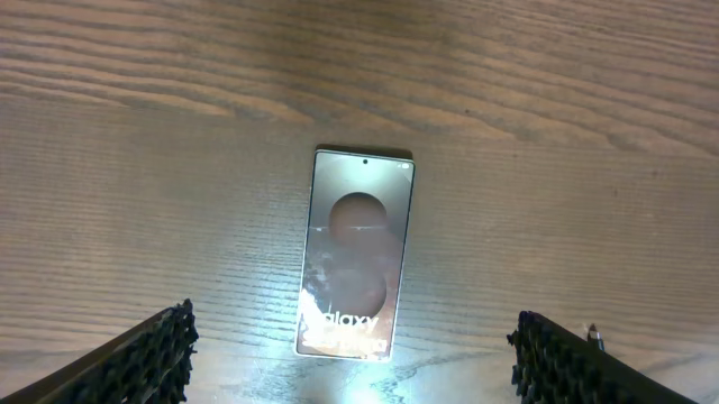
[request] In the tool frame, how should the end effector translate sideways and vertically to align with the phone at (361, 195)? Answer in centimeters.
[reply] left 0.1 centimeters and down 4.7 centimeters
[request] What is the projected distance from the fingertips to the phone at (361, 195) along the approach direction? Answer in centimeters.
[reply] 18.4 centimeters
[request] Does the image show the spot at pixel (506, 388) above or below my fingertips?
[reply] below
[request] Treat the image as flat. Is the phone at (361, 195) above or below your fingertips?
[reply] above
